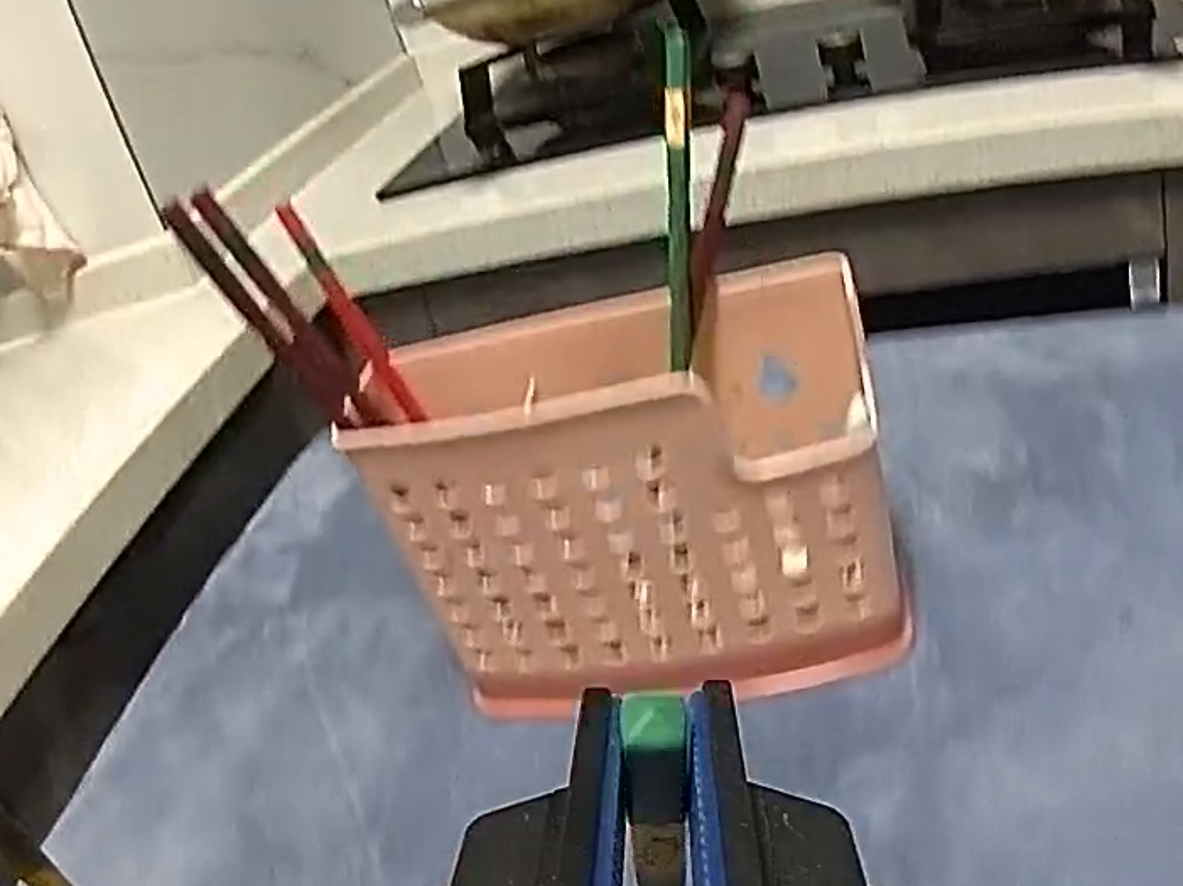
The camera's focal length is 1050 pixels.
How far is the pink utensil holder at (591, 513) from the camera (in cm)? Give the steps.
Physical span ≈ 17.9 cm
Edges: (406, 556), (876, 457)
Apparent span = sqrt((876 - 406)^2 + (556 - 457)^2) = 480 px
Distance from the camera = focal length * physical span / apparent span = 1050 * 17.9 / 480 = 39.2 cm
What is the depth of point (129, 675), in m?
0.607
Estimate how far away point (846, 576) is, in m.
0.383
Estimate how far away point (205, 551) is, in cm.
69.2
